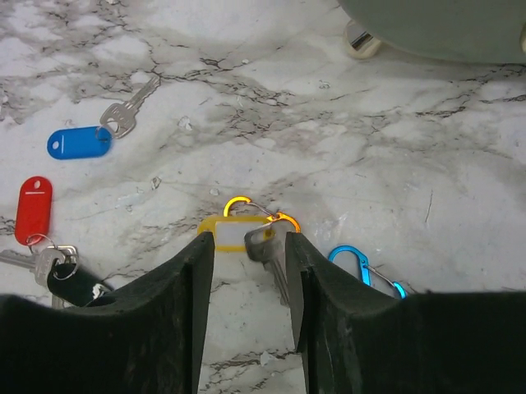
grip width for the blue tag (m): 0.021
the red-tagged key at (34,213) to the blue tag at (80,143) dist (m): 0.058
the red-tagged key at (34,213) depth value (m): 0.220
